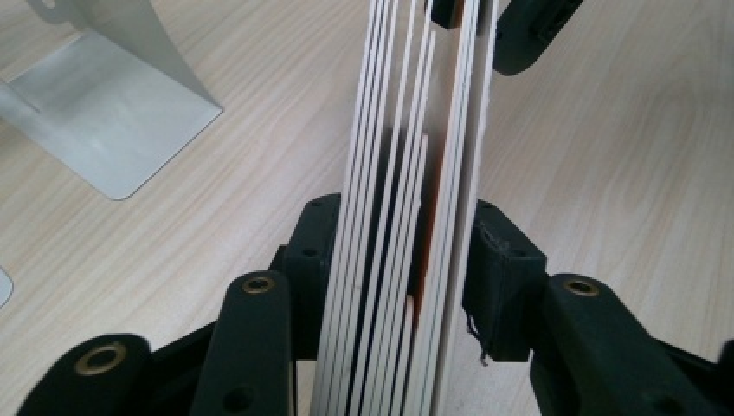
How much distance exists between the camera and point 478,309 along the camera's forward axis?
0.277 ft

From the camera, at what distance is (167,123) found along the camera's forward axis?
0.776 feet

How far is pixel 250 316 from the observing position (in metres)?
0.064

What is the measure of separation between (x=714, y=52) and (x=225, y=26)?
35.8 cm

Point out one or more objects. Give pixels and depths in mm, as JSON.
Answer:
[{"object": "book", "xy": [390, 174], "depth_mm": 83}]

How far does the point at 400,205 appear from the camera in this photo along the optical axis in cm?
8.1

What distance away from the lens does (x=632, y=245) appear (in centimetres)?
20.5

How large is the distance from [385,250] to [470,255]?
0.024 m

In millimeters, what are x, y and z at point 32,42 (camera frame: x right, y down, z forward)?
(-240, -119, 268)

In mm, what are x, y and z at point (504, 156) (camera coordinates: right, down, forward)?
(84, -31, 230)

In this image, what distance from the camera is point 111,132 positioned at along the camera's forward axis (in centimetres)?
23.3

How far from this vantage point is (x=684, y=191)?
0.723 feet

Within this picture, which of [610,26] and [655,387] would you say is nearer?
[655,387]

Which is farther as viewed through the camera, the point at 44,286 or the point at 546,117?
the point at 546,117

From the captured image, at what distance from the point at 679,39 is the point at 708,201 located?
0.141 meters

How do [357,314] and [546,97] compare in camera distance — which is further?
[546,97]

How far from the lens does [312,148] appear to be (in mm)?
230

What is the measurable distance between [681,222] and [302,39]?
268 millimetres
